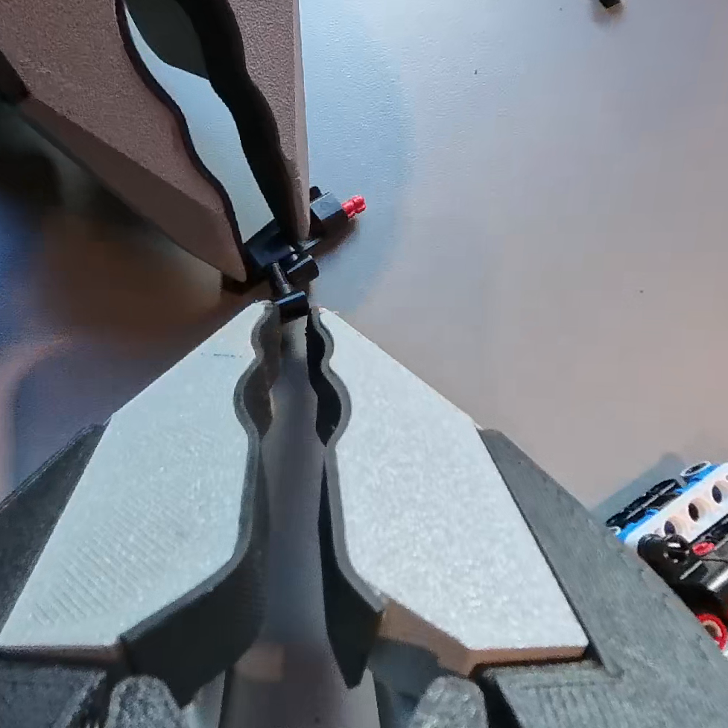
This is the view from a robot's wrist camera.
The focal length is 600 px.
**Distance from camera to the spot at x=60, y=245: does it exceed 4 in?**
yep

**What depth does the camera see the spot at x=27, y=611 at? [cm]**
6.3 cm or so.

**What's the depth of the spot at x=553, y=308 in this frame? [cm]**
17.9 cm or so.

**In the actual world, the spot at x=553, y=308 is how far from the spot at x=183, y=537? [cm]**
Just about 13.5 cm.

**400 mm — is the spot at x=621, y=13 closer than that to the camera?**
yep

